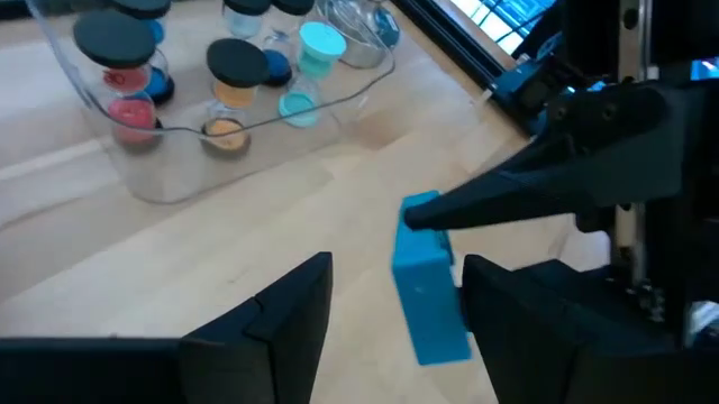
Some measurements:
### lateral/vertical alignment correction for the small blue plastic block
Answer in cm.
0.6 cm right; 0.8 cm up

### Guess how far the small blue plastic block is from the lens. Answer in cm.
About 10.0 cm

